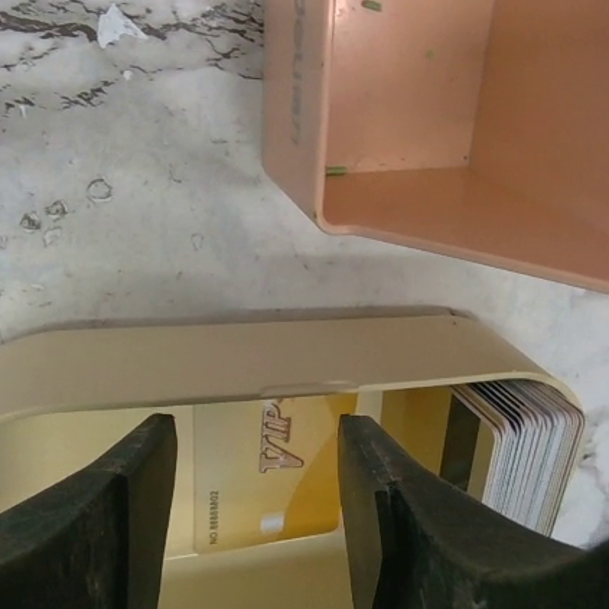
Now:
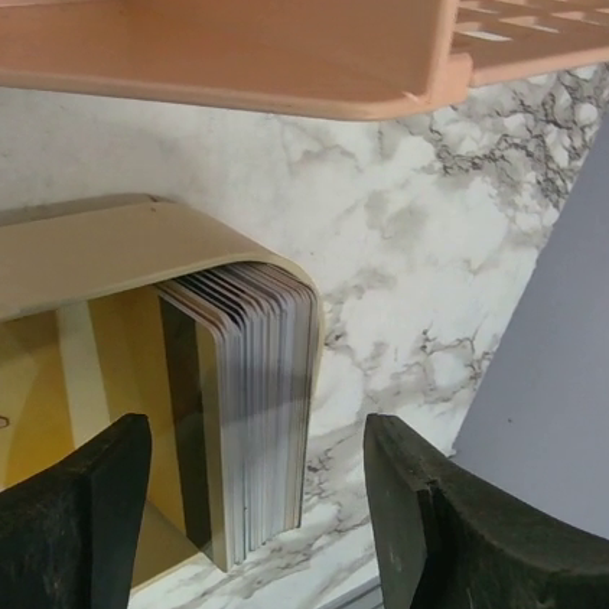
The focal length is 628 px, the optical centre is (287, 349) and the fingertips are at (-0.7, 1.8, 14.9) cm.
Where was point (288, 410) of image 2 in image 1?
[538, 514]
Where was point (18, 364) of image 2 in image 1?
[322, 422]
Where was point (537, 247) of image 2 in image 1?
out of view
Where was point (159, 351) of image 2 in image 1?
[440, 438]
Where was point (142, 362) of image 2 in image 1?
[413, 442]
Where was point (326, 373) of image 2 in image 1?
[570, 488]
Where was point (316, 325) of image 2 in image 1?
[578, 445]
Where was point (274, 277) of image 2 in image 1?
[551, 397]
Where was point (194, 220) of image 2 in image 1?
[485, 335]
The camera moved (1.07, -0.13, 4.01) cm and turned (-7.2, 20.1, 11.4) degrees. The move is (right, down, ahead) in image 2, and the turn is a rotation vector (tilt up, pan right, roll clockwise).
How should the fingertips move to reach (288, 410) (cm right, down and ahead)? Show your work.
Match in image 1: (538, 514)
Lens distortion: small
With the camera's turn undone = (538, 514) rotated by (7.2, -20.1, -11.4) degrees = (321, 396)
Shift in x = 321 - 288 = 33 px
Pixels from centre = 321 - 287 = 34 px
Depth = (focal length * move right - pixels from centre * move ahead) / shift = (628 * 1.07 - 34 * 4.01) / 33 = (671.96 - 136.34) / 33 = 535.62 / 33 = 16.2 cm
Right of the camera = (x - centre x) * depth / focal length = (288 - 287) * 16.2 / 628 = 0.0 cm
Down from the camera = (y - centre y) * depth / focal length = (410 - 349) * 16.2 / 628 = 1.6 cm
Offset = (right, down, depth) - fingertips = (0.0, 1.6, 16.2) - (-0.7, 1.8, 14.9) = (0.7, -0.2, 1.3) cm
Would the fingertips close on that exact spot? maybe
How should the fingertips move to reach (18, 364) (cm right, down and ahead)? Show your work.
Match in image 1: (322, 422)
Lens distortion: small
With the camera's turn undone = (322, 422) rotated by (7.2, -20.1, -11.4) degrees = (104, 358)
Shift in x = 104 - 18 = 86 px
Pixels from centre = 104 - 287 = -183 px
Depth = (focal length * move right - pixels from centre * move ahead) / shift = (628 * 1.07 - (-183) * 4.01) / 86 = (671.96 - (-733.83)) / 86 = 1405.79 / 86 = 16.3 cm
Right of the camera = (x - centre x) * depth / focal length = (18 - 287) * 16.3 / 628 = -7.0 cm
Down from the camera = (y - centre y) * depth / focal length = (364 - 349) * 16.3 / 628 = 0.4 cm
Offset = (right, down, depth) - fingertips = (-7.0, 0.4, 16.3) - (-0.7, 1.8, 14.9) = (-6.3, -1.4, 1.4) cm
Would the fingertips close on that exact spot? no
